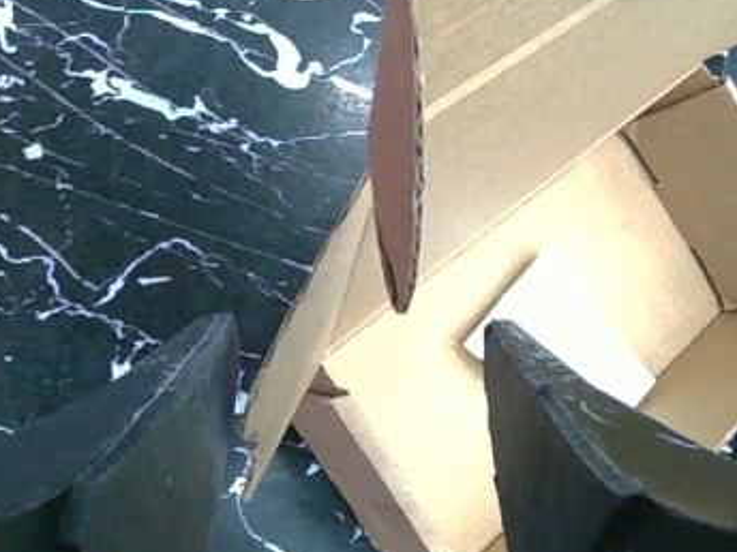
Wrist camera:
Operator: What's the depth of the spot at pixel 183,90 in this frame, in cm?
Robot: 31.6 cm
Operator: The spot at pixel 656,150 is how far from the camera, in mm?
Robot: 323 mm
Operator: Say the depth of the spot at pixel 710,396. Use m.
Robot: 0.292 m
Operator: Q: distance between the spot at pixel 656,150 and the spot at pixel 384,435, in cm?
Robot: 15.3 cm
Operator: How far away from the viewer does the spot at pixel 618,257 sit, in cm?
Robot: 32.3 cm
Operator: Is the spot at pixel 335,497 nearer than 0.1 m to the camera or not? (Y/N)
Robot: N
